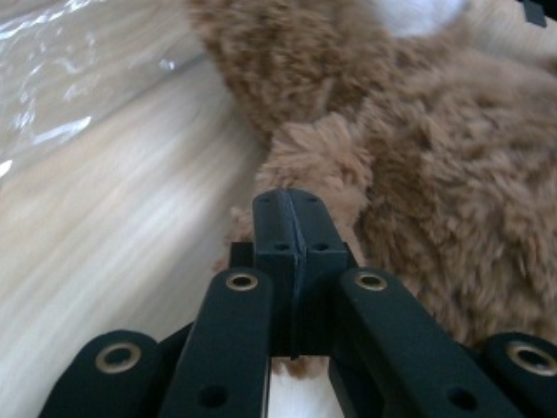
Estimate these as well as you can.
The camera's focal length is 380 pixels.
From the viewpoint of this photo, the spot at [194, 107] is 9 inches away.
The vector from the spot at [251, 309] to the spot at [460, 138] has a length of 5 inches.
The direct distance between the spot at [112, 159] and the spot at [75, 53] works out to 4 inches.
